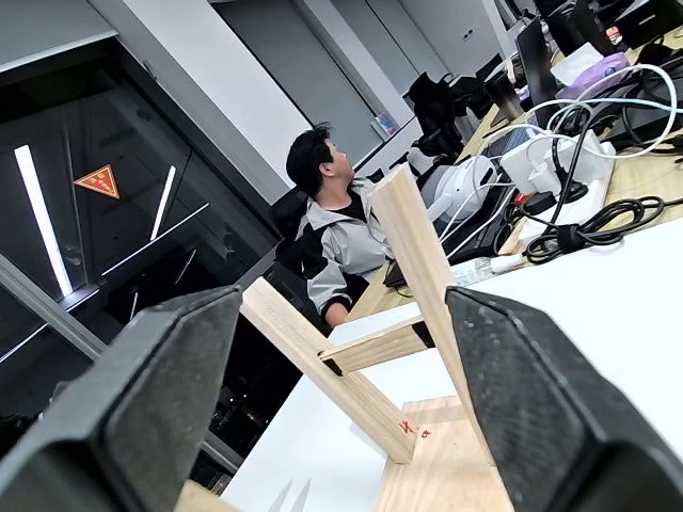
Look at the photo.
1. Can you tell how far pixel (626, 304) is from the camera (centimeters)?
29.2 cm
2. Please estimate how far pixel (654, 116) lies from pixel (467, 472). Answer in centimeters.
56.9 cm
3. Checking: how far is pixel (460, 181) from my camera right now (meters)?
0.607 m
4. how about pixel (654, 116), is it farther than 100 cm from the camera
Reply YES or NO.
NO
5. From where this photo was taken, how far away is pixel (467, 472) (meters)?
0.245 m
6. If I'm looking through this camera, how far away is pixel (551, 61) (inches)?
31.5 in
